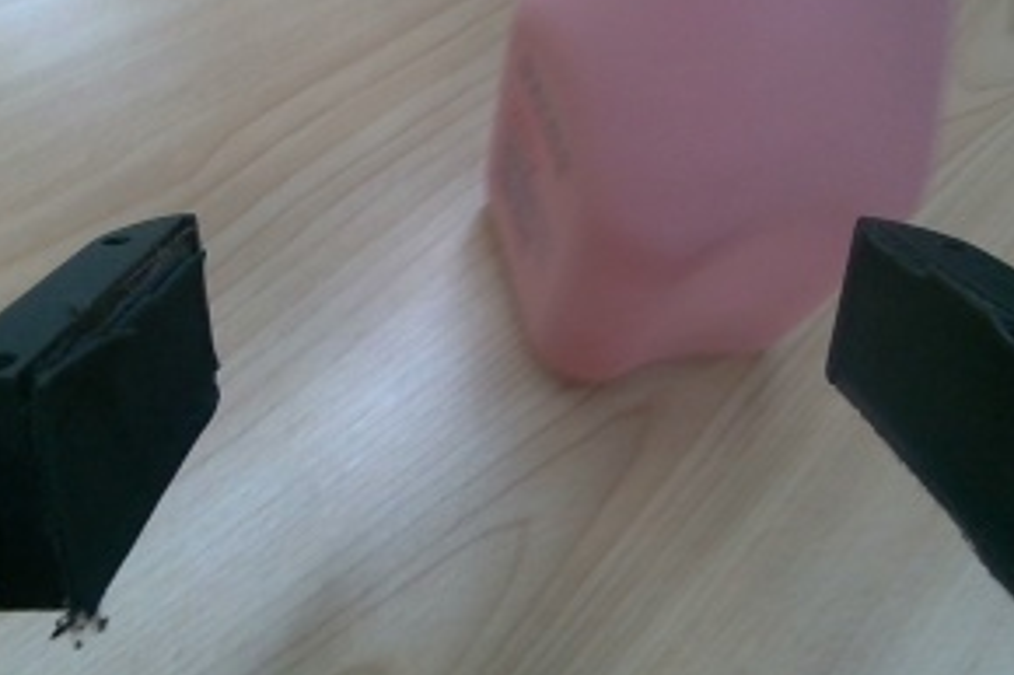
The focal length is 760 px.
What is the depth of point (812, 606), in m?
0.158
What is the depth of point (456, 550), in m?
0.157
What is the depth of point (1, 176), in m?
0.194
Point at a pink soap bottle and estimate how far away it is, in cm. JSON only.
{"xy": [725, 78], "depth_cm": 11.6}
